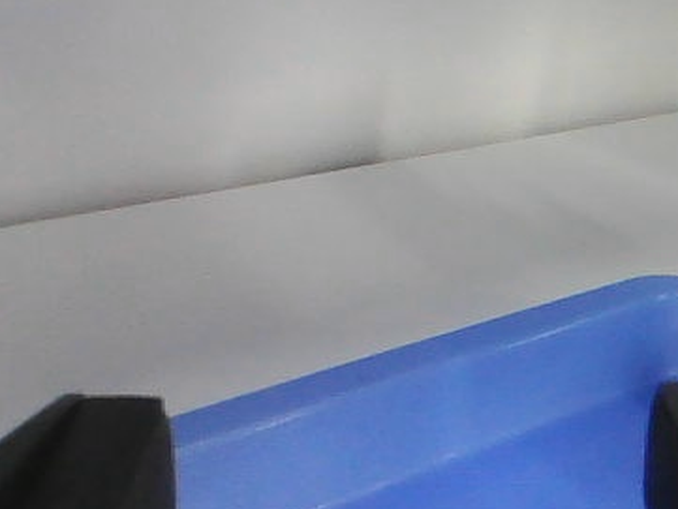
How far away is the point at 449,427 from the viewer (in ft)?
0.929

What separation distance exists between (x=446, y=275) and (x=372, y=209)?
6.5 centimetres

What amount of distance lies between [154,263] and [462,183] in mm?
165

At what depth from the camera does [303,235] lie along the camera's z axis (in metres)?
0.406

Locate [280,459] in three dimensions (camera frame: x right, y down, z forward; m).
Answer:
(-0.016, 0.056, 0.257)

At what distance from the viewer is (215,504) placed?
249mm

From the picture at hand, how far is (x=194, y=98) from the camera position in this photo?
417mm

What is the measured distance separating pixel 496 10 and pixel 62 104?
0.224 metres

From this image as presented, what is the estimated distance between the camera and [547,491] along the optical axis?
27.2 centimetres

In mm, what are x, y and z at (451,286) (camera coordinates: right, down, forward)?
(46, 13, 374)

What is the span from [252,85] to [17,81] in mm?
101

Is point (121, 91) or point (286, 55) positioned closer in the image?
point (121, 91)

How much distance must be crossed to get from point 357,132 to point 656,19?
0.207 m

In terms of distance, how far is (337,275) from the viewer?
378 millimetres

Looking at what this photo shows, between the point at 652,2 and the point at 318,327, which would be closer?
the point at 318,327

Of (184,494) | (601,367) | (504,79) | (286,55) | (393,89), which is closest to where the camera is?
(184,494)

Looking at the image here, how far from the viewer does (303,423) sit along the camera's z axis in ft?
0.848

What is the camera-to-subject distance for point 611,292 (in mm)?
317

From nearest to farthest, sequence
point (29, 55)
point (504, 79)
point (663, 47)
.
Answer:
point (29, 55), point (504, 79), point (663, 47)

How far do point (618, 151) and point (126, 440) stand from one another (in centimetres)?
45.7

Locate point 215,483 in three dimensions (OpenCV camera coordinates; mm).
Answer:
(-32, 60, 248)

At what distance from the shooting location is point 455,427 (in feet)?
0.932

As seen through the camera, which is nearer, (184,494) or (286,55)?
(184,494)
